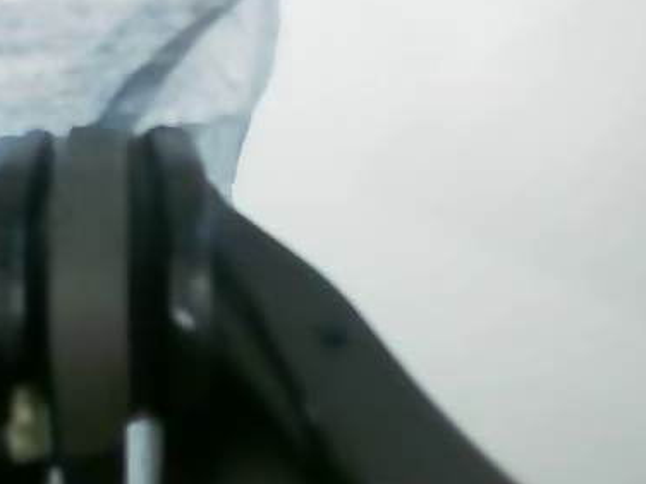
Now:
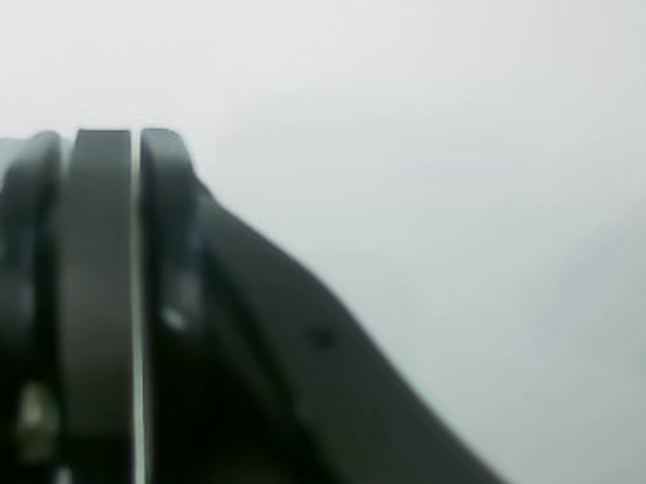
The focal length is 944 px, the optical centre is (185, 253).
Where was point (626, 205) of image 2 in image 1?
[472, 89]
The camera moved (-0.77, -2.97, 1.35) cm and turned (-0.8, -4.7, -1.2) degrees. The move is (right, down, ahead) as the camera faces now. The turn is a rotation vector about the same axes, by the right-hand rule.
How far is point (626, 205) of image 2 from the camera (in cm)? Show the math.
Match in image 1: (472, 89)
Lens distortion: small
With the camera's turn undone = (472, 89) rotated by (0.8, 4.7, 1.2) degrees = (563, 77)
Disparity in y = 77 − 205 = -128 px
Pixels from centre = 77 − 253 = -176 px
Depth = (focal length × move down − pixels from centre × move ahead) / disparity = (944 × (-2.97) − (-176) × 1.35) / (-128) = (-2803.68 − (-237.6)) / (-128) = -2566.08 / (-128) = 20.0 cm
